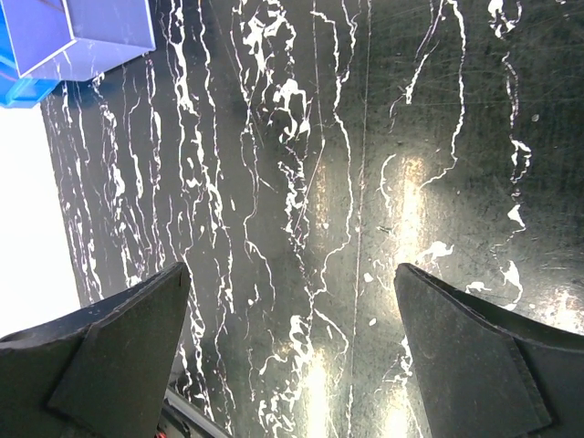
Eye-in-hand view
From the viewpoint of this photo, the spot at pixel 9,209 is 61.6 cm away.
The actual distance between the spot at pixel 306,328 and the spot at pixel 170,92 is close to 26.0 cm.
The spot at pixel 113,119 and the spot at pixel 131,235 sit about 14.9 cm from each other.
